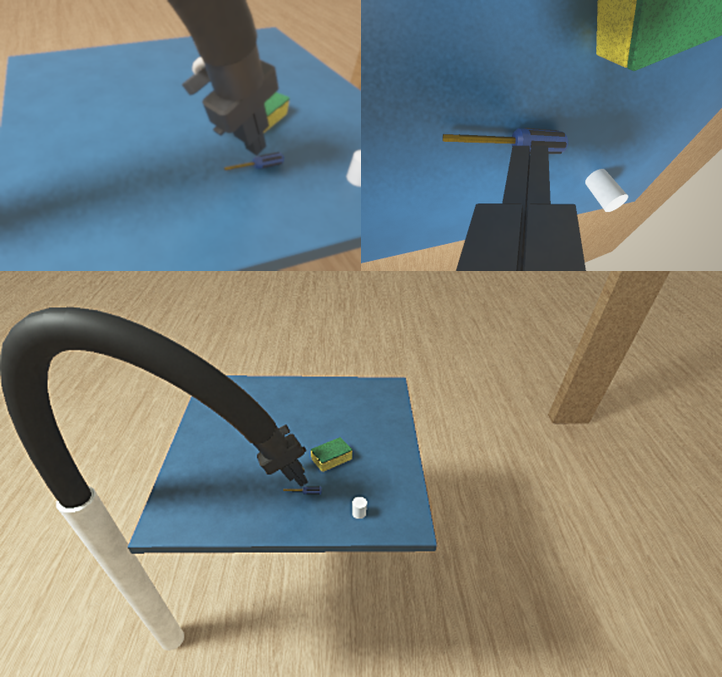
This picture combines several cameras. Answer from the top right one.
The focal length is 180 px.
Measured from the camera, the cylinder @ [606, 190] is 231 mm away.
The distance from the camera to the sponge @ [667, 12] is 96 mm.
Judging by eye, the screwdriver @ [520, 139] is 139 mm from the camera.
The image puts the point at [655, 143] at a depth of 273 mm.
The distance from the sponge @ [667, 12] to the point at [454, 35] is 115 mm.
The point at [442, 188] is at a depth of 160 mm.
